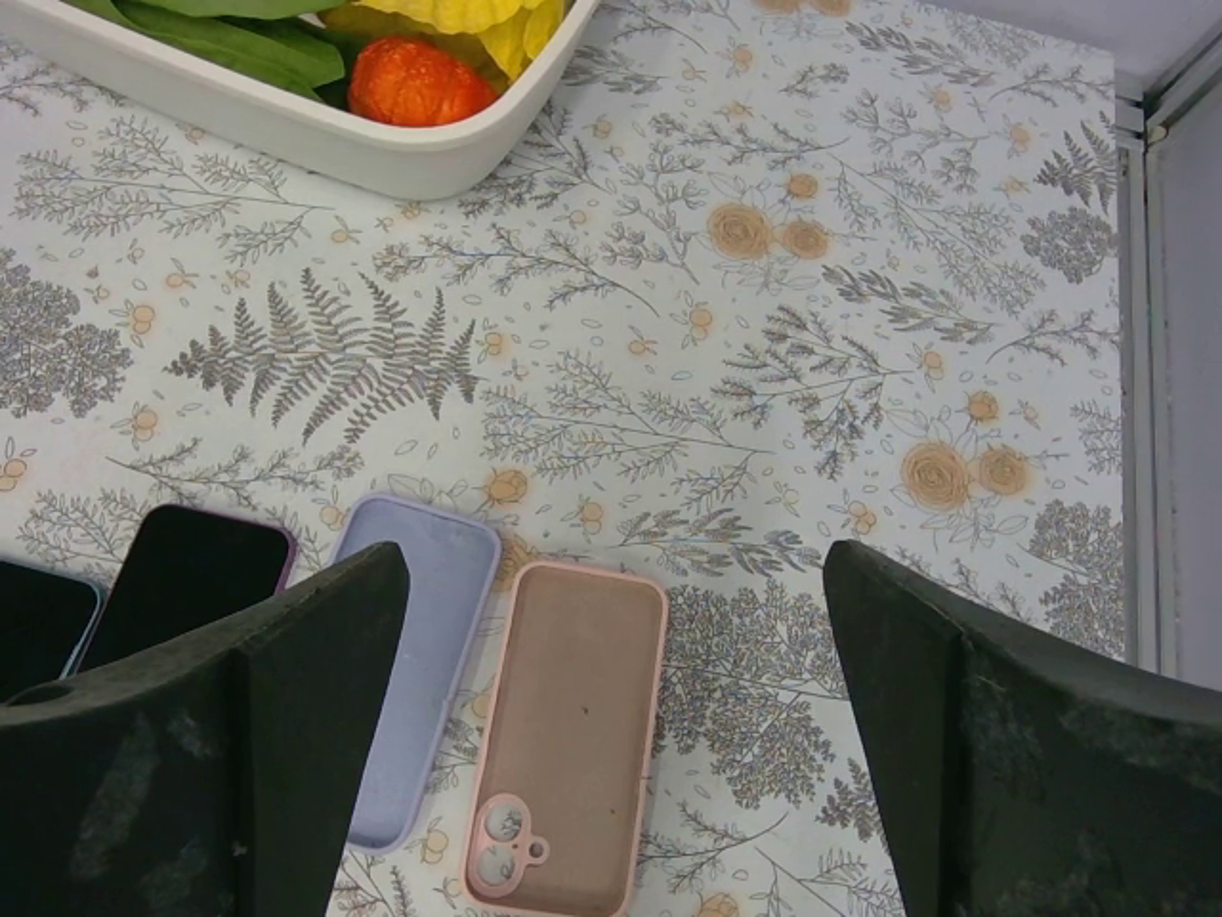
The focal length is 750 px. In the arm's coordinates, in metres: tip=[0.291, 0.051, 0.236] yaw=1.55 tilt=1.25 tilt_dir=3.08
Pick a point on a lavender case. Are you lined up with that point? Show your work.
Lavender case: pixel (451, 553)
Going straight down, the gripper lands at: (565, 678)
Error right in the image ≈ -0.056 m
Error up in the image ≈ 0.058 m
Image right, in the arm's axes = (cos(yaw), sin(yaw)) = (cos(1.55), sin(1.55)) = (0.021, 1.000)
Image up, in the arm's axes = (-sin(yaw), cos(yaw)) = (-1.000, 0.021)
Move = error right × image right + error up × image up = -0.056 × (0.021, 1.000) + 0.058 × (-1.000, 0.021) = (-0.059, -0.055) m
New position = tip + move = (0.291, 0.051) + (-0.059, -0.055) = (0.232, -0.004) m
Distance to move = √((-0.059)² + (-0.055)²) = 0.081 m
Lined up (within 0.02 m)? 0.081 ≥ 0.02, so no
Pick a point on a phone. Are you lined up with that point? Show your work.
Phone: pixel (197, 564)
Going straight down, the gripper lands at: (565, 678)
Error right in the image ≈ -0.172 m
Error up in the image ≈ 0.048 m
Image right, in the arm's axes = (cos(yaw), sin(yaw)) = (cos(1.55), sin(1.55)) = (0.021, 1.000)
Image up, in the arm's axes = (-sin(yaw), cos(yaw)) = (-1.000, 0.021)
Move = error right × image right + error up × image up = -0.172 × (0.021, 1.000) + 0.048 × (-1.000, 0.021) = (-0.052, -0.171) m
New position = tip + move = (0.291, 0.051) + (-0.052, -0.171) = (0.239, -0.120) m
Distance to move = √((-0.052)² + (-0.171)²) = 0.179 m
Lined up (within 0.02 m)? 0.179 ≥ 0.02, so no
